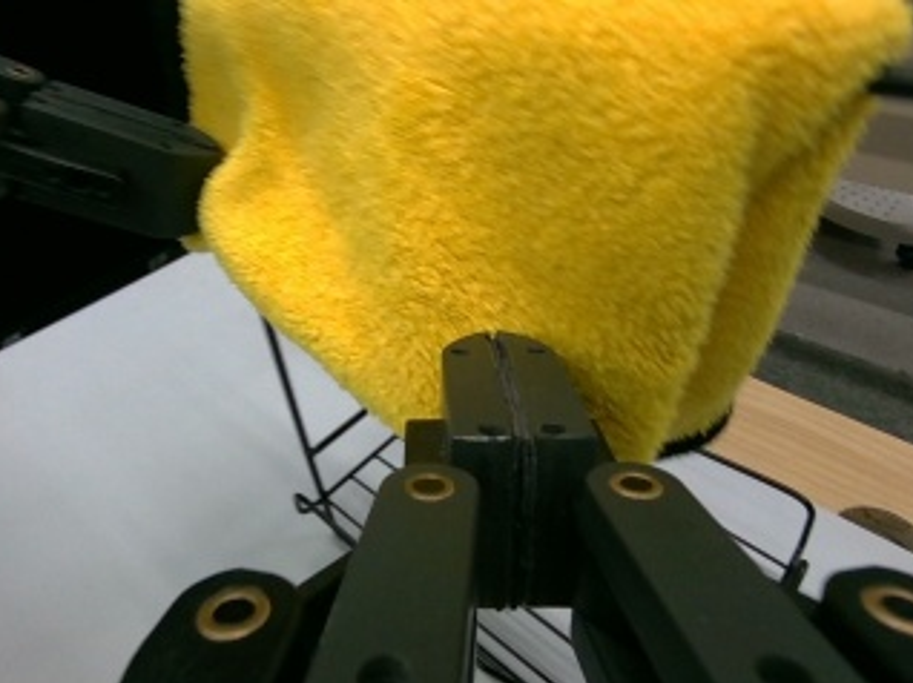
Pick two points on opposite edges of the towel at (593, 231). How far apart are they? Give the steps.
Real size ≈ 12.8 cm
Edge pixels: (199, 231), (811, 231)
Size in the image = 811 - 199 = 612 px
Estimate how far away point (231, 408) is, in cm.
42.1
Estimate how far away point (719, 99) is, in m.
0.090
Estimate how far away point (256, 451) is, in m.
0.389
